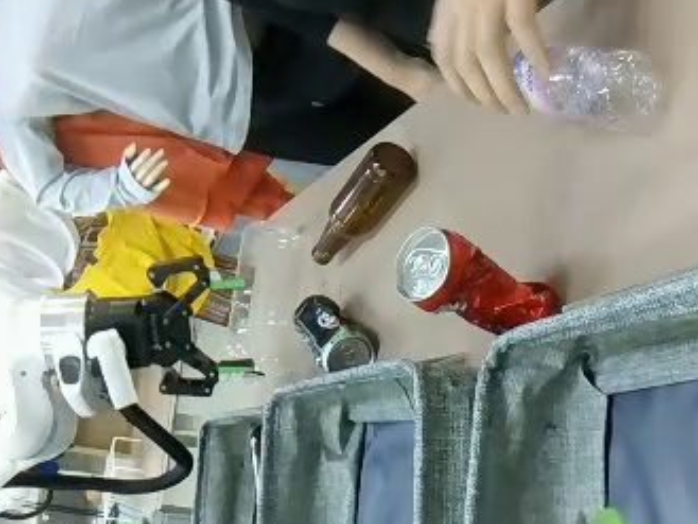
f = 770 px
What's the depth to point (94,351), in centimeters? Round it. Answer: Roughly 69 centimeters.
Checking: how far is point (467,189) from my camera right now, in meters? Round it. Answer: 0.71 meters.
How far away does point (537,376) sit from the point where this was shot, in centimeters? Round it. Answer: It's roughly 47 centimeters from the lens.
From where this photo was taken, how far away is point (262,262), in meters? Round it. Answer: Somewhere near 1.26 meters.
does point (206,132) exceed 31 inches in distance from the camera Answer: yep
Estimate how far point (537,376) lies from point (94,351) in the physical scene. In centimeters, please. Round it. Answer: About 42 centimeters.
